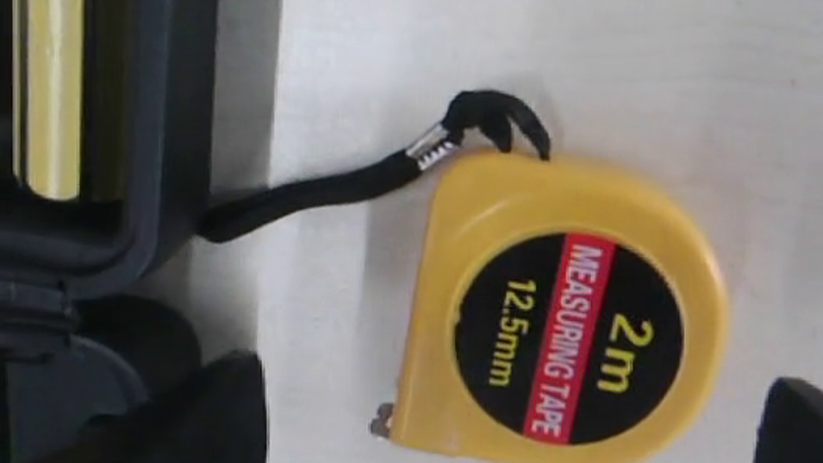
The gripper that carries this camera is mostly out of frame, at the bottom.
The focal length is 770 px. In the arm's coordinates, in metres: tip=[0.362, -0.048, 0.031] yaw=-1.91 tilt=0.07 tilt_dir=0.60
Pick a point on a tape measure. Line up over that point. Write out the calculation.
Tape measure: pixel (568, 317)
Spot straight below the gripper: (510, 382)
Offset right in the image ~ 0.010 m
Offset up in the image ~ 0.013 m
Image right, in the arm's axes = (cos(yaw), sin(yaw)) = (cos(-1.91), sin(-1.91)) = (-0.333, -0.943)
Image up, in the arm's axes = (-sin(yaw), cos(yaw)) = (0.943, -0.333)
Move = offset right * image right + offset up * image up = 0.010 * (-0.333, -0.943) + 0.013 * (0.943, -0.333) = (0.009, -0.014) m
New position = tip + move = (0.362, -0.048) + (0.009, -0.014) = (0.371, -0.062) m
Length of the move = sqrt(0.009**2 + (-0.014)**2) = 0.017 m
Lined up already (within 0.02 m)? 0.017 < 0.02, so yes
